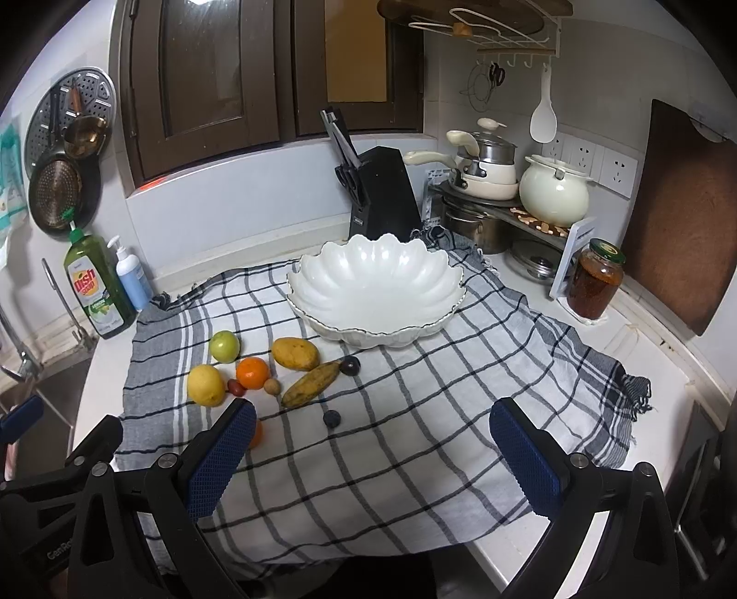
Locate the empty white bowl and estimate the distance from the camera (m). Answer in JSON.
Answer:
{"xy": [376, 287], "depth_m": 0.529}

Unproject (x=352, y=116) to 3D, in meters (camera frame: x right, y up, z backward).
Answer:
(-0.050, 0.508, -0.590)

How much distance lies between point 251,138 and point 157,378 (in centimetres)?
51.2

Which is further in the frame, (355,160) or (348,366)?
(355,160)

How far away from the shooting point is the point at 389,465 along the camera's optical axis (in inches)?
11.13

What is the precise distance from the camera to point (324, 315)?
0.462 meters

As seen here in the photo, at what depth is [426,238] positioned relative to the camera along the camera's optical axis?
0.638 m

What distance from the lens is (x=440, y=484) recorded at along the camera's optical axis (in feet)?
0.856

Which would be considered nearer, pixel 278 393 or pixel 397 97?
pixel 278 393

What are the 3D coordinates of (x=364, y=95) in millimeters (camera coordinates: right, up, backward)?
(-20, 574, -574)

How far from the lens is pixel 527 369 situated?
37.3 centimetres

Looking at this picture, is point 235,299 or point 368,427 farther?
point 235,299

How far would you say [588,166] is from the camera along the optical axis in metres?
0.433

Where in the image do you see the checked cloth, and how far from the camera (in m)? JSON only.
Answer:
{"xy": [368, 460], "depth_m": 0.287}

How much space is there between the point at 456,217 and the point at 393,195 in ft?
0.524

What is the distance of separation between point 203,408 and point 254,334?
0.155 m

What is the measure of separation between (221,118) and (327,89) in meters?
0.264

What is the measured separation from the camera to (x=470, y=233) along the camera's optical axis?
0.616 meters

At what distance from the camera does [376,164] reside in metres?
0.515
